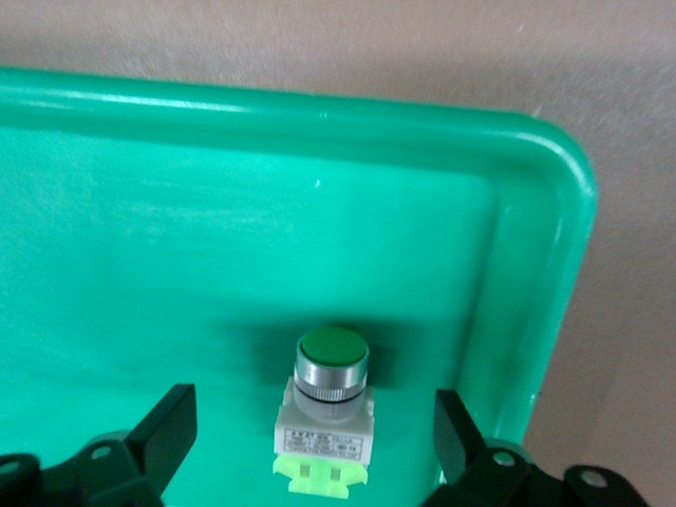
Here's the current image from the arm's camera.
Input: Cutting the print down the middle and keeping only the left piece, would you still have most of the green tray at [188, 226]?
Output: Yes.
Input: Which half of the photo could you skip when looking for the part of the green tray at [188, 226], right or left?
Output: Right.
